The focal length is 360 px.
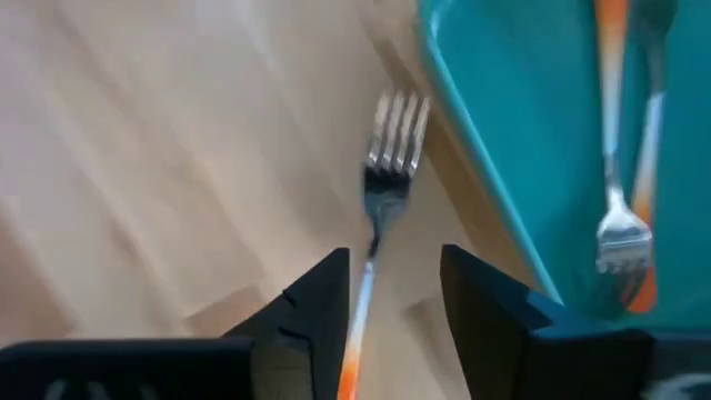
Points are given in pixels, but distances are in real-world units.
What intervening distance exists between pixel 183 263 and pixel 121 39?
0.10 meters

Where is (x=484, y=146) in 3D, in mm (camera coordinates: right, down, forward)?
(53, -24, 155)

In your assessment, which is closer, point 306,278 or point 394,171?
point 306,278

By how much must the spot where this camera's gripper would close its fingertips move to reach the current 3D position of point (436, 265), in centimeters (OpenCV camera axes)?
(2.3, 1.1, 5.7)

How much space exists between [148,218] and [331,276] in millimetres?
119

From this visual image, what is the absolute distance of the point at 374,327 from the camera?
16.9cm

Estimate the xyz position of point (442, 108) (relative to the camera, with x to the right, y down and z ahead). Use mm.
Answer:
(35, -40, 156)

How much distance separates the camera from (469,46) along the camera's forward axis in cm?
15.0

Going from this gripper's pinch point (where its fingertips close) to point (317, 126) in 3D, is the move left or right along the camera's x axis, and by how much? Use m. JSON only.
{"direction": "left", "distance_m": 0.030}

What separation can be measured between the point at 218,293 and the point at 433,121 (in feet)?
0.41

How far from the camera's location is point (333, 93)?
0.15 m

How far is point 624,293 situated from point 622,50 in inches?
4.17

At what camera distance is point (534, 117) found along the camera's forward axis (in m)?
0.15

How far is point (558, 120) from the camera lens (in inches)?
6.06

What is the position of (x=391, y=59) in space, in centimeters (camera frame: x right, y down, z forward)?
(1.3, -6.0, 15.4)

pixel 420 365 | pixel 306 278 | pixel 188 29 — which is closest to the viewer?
pixel 306 278

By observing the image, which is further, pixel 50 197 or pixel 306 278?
pixel 50 197

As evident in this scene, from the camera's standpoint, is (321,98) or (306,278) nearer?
(306,278)

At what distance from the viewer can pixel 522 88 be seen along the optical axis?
152 millimetres

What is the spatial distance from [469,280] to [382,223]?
8.3 centimetres

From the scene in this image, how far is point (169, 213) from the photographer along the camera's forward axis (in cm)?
16.1

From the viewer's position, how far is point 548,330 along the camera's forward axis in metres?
0.06

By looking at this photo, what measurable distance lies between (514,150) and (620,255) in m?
0.07

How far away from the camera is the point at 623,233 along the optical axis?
15.4 cm

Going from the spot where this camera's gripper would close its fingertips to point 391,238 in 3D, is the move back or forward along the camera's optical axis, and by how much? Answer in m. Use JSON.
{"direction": "forward", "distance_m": 0.055}

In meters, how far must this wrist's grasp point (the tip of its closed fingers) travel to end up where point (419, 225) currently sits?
0.06

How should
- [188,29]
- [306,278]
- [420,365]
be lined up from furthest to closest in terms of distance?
1. [420,365]
2. [188,29]
3. [306,278]
